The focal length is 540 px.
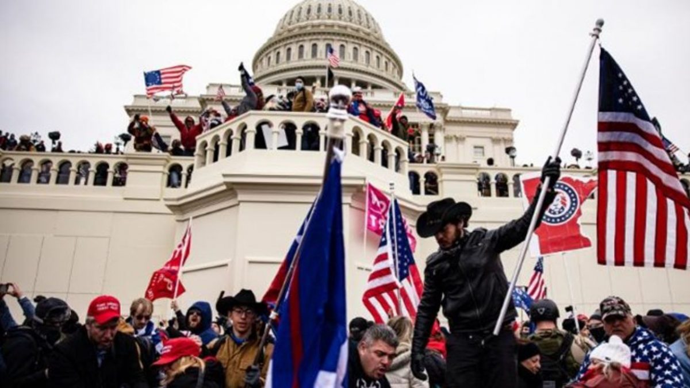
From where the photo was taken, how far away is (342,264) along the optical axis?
2.53 metres

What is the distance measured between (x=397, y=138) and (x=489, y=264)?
358 inches

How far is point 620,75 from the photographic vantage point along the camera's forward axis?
4.64 metres

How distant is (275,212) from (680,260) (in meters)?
7.72

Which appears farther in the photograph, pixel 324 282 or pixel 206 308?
pixel 206 308

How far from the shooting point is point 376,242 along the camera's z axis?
11.3 m

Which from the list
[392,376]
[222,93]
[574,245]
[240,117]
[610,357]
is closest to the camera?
[610,357]

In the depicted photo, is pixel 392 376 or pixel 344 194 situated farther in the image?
pixel 344 194

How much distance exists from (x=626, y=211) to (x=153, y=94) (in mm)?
17720

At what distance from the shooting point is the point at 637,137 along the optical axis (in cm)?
455

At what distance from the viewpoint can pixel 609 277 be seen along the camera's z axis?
1327 cm

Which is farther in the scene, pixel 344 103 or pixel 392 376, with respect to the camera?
pixel 392 376

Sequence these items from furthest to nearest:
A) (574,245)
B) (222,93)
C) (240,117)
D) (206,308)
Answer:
(222,93)
(240,117)
(574,245)
(206,308)

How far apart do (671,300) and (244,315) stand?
1245 cm

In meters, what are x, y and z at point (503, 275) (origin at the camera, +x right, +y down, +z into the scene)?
(1.27, 0.65, 4.31)

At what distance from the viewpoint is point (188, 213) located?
12.1m

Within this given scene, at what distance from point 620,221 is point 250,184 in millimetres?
7640

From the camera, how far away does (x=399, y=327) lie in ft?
16.1

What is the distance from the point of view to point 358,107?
43.7 feet

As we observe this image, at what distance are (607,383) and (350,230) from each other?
7772 mm

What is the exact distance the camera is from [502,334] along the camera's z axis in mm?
3965

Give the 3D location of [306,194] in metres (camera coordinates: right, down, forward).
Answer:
(-0.80, 0.00, 11.05)

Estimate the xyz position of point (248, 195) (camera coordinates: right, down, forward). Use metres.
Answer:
(-1.96, 0.02, 10.95)
